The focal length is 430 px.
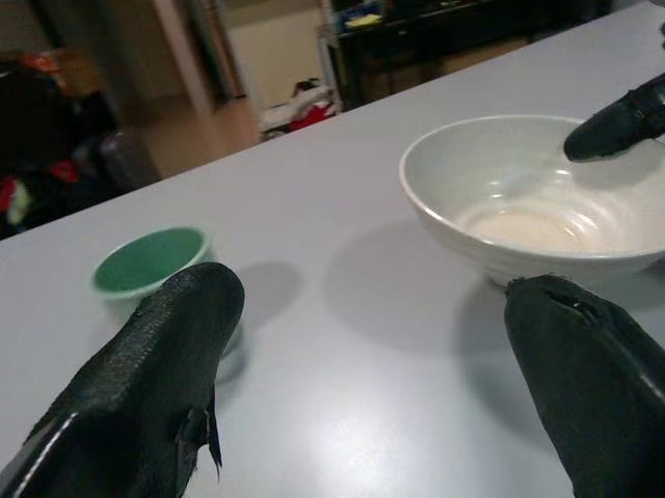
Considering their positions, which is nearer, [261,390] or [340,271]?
[261,390]

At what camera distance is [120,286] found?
29.5 cm

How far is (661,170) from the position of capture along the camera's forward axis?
24.5 centimetres

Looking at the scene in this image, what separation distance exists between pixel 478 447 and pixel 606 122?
8.18 inches

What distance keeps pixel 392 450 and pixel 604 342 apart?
0.180 meters

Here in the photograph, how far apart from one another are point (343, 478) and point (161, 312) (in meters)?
0.183

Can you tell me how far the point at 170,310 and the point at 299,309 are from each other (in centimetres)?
25.9

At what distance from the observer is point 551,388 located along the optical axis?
0.081m

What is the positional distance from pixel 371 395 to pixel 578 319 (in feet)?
0.641

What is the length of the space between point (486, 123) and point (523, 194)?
0.189 ft

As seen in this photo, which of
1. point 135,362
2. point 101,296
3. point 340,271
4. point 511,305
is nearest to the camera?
point 135,362

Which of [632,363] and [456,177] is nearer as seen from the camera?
[632,363]

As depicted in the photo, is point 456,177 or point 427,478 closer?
point 427,478

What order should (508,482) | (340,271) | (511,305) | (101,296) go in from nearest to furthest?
1. (511,305)
2. (508,482)
3. (101,296)
4. (340,271)

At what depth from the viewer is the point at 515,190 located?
306 mm

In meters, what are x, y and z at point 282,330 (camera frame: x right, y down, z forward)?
(-0.039, 0.060, 0.314)

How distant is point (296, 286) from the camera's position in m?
0.352

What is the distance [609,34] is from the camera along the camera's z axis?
848 mm

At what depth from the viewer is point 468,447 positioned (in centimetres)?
21.5

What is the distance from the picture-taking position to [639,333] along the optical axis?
68mm

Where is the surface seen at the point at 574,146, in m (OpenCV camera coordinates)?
(0.160, -0.069, 0.278)

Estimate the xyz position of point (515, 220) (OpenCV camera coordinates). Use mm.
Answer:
(128, -21, 295)

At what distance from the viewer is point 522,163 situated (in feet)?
0.996
